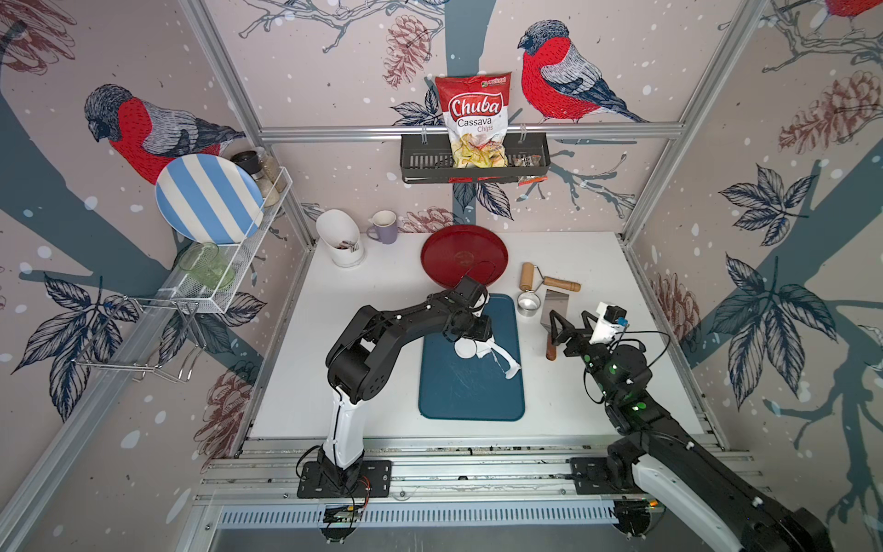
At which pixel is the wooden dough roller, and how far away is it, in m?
(527, 269), 1.115 m
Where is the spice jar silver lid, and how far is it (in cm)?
(272, 180), 86.8 cm
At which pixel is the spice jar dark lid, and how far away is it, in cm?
(250, 163), 80.3 cm
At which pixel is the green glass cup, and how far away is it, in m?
(205, 263), 0.719 m
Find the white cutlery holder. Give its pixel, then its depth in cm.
(340, 231), 109.8 cm
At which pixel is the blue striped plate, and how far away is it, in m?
(211, 198), 0.745 m
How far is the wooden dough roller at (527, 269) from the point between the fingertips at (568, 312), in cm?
33.4
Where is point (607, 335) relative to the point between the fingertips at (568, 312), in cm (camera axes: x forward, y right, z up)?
-10.6, 4.3, -3.3
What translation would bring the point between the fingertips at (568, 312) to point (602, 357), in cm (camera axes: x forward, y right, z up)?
-11.2, 3.0, -7.8
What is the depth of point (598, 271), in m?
1.143
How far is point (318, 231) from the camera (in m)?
1.064
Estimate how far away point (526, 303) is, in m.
1.048
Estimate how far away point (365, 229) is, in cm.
115.1
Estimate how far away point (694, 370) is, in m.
0.950
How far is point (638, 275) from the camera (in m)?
1.169
